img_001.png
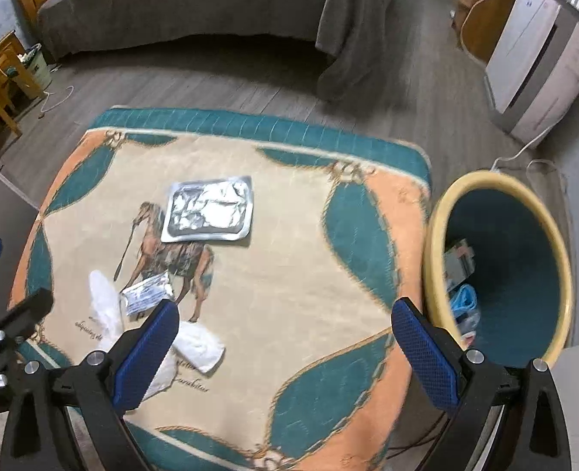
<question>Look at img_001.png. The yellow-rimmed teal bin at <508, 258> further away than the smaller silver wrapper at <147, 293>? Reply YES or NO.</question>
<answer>YES</answer>
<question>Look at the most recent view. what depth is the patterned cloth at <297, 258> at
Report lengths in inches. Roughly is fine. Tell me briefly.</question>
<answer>About 10 inches from the camera.</answer>
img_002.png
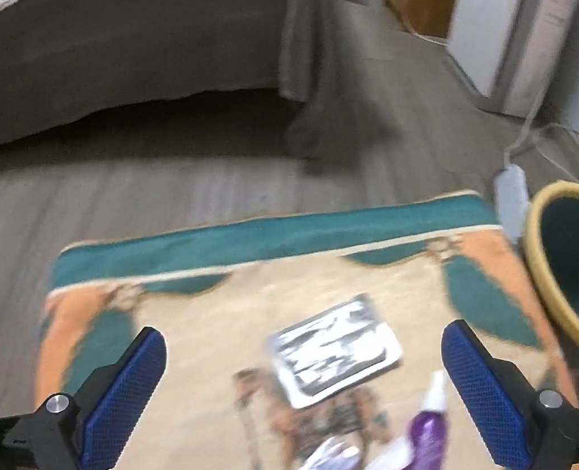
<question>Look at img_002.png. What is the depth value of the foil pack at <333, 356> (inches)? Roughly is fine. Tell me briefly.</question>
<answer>It's about 11 inches away.</answer>
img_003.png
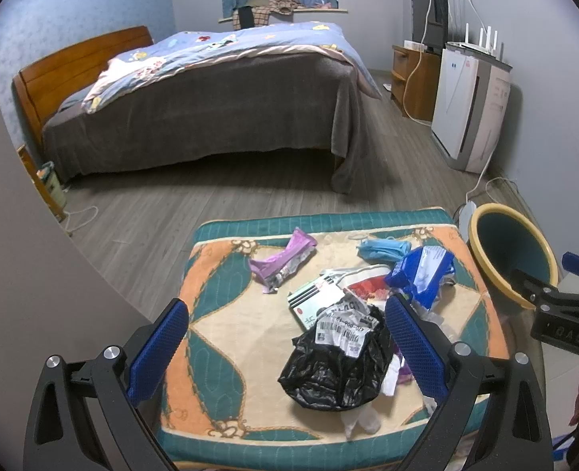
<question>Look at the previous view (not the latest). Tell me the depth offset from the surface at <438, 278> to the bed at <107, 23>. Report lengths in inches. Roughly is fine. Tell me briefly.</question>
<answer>10 inches more distance.</answer>
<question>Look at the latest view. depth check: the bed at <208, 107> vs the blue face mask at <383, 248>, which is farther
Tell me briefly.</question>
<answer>It would be the bed.</answer>
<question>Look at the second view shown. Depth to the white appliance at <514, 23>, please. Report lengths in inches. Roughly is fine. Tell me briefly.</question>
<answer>Looks like 27 inches.</answer>
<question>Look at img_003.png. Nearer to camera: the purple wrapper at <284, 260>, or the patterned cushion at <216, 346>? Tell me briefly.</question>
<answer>That would be the patterned cushion.</answer>
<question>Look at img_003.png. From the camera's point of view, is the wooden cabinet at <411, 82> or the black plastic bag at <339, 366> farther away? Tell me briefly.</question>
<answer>Looks like the wooden cabinet.</answer>
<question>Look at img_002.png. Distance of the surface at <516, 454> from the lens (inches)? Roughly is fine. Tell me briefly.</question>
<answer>Close to 2 inches.</answer>
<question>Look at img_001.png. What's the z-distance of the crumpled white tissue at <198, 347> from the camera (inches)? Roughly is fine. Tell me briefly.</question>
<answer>The camera is 8 inches from the crumpled white tissue at <198, 347>.</answer>
